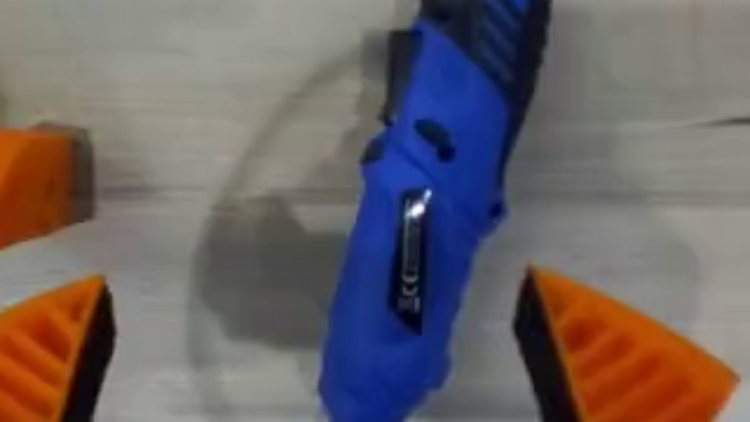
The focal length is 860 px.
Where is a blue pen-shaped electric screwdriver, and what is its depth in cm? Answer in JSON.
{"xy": [465, 57], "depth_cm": 29.7}
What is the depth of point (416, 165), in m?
0.30
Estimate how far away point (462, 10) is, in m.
0.30
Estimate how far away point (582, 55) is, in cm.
33.0
